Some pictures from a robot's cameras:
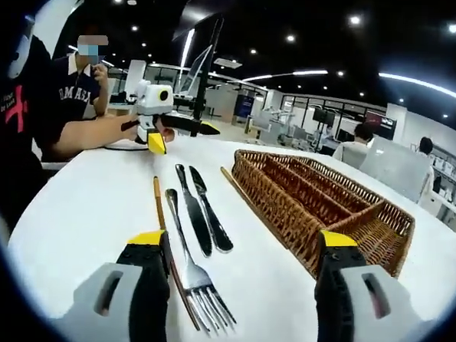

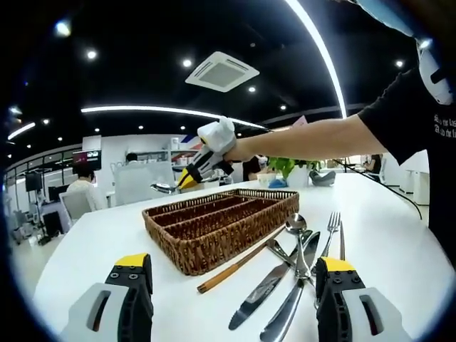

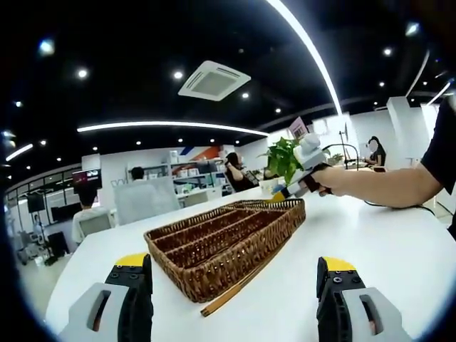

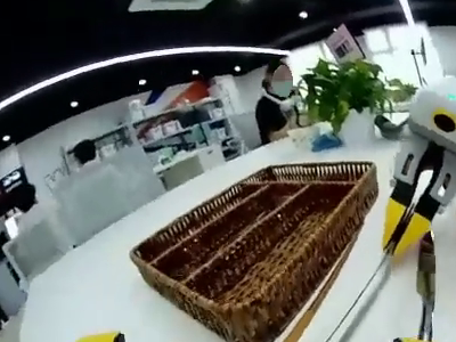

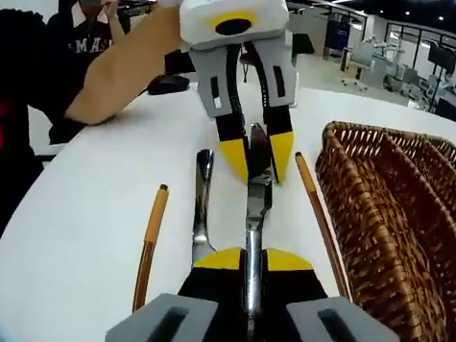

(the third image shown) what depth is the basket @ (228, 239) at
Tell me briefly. Somewhere near 28.1 centimetres.
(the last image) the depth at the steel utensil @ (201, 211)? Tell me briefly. Estimated at 17.0 centimetres.
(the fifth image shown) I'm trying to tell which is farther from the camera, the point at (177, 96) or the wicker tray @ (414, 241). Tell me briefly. The farther one is the point at (177, 96).
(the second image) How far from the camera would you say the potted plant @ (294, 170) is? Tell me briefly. The camera is 78.7 centimetres from the potted plant @ (294, 170).
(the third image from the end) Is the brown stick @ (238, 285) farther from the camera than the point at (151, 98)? No.
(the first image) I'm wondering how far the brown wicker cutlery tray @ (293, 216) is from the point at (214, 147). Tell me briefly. They're about 40.4 centimetres apart.
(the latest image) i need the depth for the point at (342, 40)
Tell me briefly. Approximately 373.7 centimetres.
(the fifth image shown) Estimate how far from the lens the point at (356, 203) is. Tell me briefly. The depth is 11.8 centimetres.
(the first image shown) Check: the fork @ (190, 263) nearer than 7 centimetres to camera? No.
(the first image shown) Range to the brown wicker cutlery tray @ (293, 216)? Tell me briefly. Its depth is about 17.0 centimetres.
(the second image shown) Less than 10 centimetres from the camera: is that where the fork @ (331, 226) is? No.
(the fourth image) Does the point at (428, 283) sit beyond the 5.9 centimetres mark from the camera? Yes.
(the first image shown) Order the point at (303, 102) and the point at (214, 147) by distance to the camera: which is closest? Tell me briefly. The point at (214, 147) is nearer.
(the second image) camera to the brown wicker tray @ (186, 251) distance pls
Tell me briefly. 15.9 centimetres.
